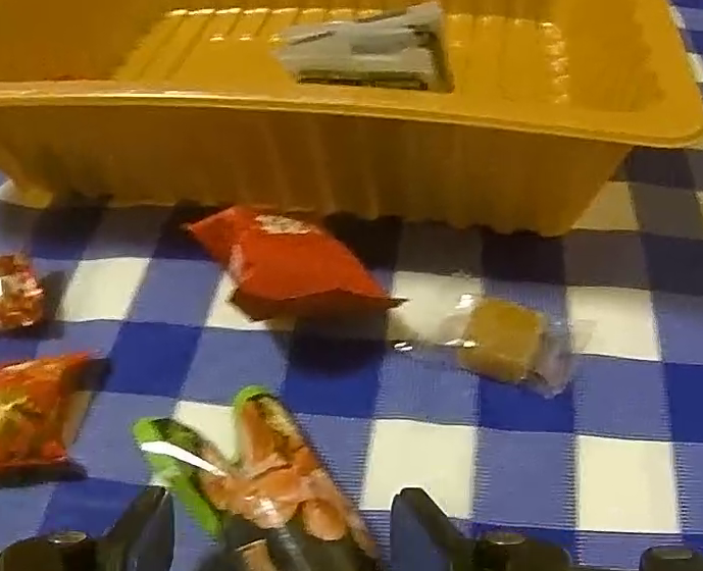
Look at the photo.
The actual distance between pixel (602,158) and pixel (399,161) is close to 0.060 metres.
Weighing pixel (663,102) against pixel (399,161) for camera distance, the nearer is pixel (663,102).
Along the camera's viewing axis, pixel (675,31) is 0.222 metres out.
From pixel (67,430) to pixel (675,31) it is 0.224 metres.
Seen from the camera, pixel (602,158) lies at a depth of 0.210 metres.
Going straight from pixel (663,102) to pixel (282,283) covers 0.117 metres.
